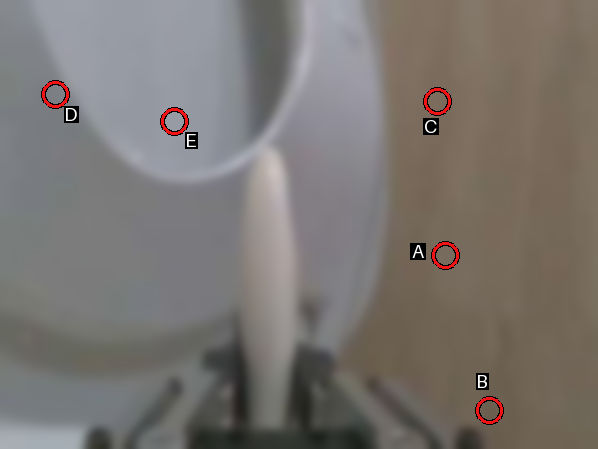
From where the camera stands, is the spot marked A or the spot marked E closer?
the spot marked E
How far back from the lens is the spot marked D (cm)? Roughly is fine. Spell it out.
twenty-four centimetres
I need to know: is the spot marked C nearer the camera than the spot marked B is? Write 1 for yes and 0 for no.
0
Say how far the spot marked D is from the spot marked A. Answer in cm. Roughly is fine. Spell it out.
fifty-three centimetres
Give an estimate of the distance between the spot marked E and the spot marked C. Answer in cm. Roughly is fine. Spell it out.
forty-five centimetres
